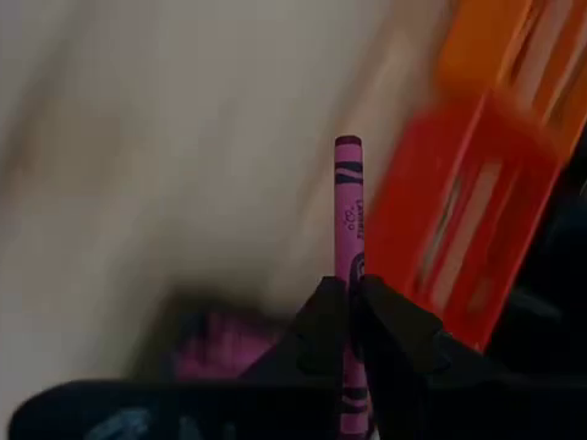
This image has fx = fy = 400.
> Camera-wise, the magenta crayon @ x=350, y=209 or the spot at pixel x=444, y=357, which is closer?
spot at pixel x=444, y=357
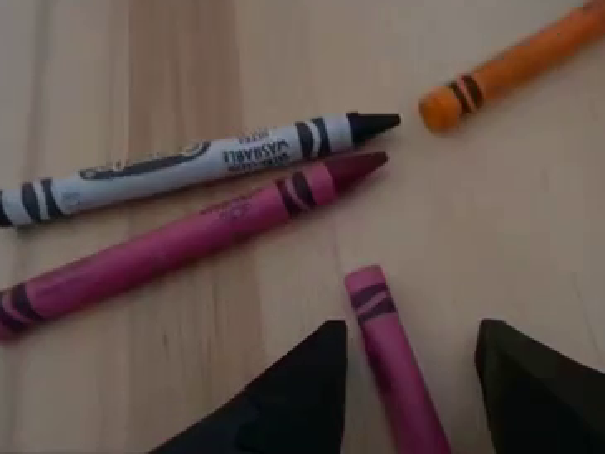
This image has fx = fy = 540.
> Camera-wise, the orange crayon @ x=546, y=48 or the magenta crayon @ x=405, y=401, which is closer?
magenta crayon
